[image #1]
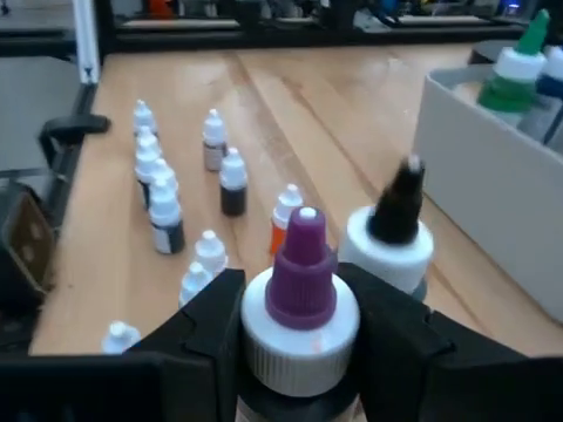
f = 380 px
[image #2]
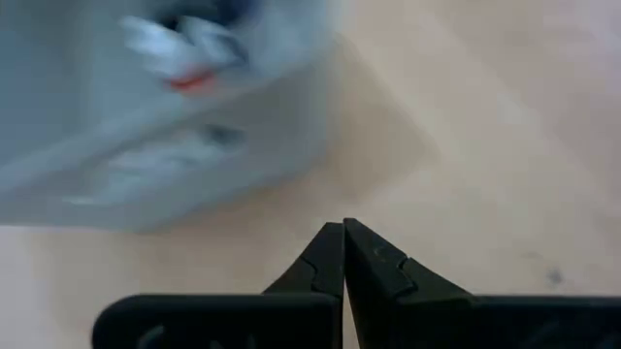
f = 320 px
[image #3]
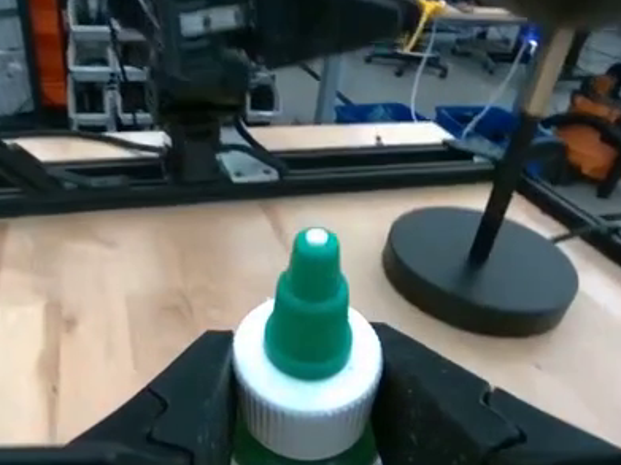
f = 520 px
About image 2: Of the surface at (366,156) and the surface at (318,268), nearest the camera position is the surface at (318,268).
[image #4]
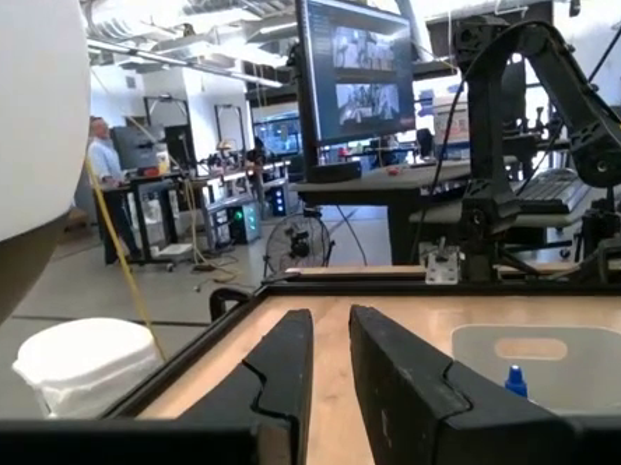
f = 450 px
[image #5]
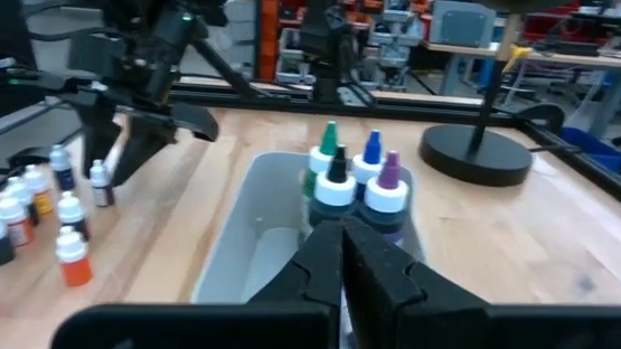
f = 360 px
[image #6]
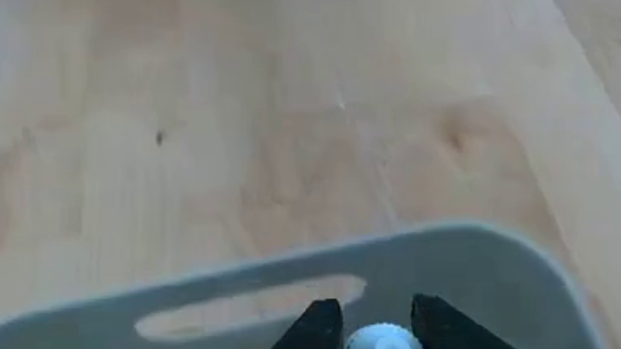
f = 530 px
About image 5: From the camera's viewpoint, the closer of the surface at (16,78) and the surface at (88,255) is the surface at (88,255).
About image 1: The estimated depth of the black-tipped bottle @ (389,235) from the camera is 4.4in.
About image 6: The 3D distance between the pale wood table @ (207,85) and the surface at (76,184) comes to 2.8in.
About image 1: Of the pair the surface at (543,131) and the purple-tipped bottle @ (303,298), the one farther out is the surface at (543,131).
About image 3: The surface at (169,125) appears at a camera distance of 18.4in.
